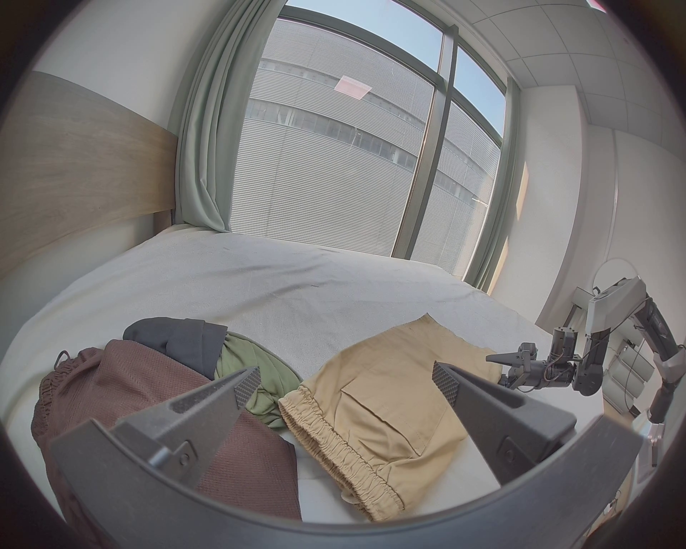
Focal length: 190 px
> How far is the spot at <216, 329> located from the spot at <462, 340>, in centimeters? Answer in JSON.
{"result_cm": 55.6}
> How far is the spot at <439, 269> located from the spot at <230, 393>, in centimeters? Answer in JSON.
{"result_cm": 163.2}
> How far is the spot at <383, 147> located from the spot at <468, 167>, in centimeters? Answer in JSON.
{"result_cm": 94.5}
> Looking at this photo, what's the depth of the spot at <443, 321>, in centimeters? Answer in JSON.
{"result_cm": 54.0}
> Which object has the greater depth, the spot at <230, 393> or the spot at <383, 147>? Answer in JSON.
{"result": "spot at <383, 147>"}
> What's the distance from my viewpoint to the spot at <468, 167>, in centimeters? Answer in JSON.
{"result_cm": 141.3}
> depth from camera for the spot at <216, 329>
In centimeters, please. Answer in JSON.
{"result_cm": 24.0}
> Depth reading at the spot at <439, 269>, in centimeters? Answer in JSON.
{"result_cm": 144.7}
